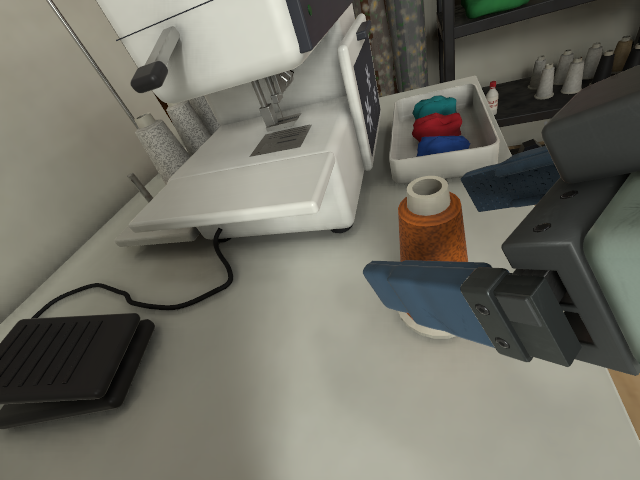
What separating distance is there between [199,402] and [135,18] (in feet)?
0.997

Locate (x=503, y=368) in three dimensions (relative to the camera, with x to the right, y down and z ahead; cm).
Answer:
(11.8, 8.3, 19.6)

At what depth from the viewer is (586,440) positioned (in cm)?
16.0

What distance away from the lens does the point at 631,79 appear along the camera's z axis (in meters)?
0.085

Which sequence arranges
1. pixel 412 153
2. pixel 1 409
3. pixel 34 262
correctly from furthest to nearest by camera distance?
pixel 34 262 → pixel 412 153 → pixel 1 409

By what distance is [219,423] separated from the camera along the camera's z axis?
0.737ft

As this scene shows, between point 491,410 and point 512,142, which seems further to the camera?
point 512,142

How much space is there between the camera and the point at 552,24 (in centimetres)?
120.4

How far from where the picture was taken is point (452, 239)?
17.5 cm

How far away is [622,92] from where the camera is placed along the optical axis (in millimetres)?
81

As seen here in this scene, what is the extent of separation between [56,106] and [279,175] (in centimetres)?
49.4

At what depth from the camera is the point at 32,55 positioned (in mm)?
477

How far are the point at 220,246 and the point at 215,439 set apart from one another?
22.6 centimetres

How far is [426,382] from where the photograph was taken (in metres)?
0.204

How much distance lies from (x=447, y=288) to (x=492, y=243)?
7.56 inches

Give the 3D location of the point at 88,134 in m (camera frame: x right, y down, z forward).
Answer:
(-0.416, -0.190, 0.548)

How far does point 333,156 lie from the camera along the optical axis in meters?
0.269

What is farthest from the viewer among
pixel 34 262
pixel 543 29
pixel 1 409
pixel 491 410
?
pixel 543 29

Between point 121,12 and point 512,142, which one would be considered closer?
point 121,12

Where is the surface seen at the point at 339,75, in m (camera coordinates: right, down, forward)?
(0.022, -0.190, 0.351)

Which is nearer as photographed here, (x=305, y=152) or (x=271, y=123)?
(x=305, y=152)

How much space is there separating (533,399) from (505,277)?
135 mm

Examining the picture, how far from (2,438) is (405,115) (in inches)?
23.98
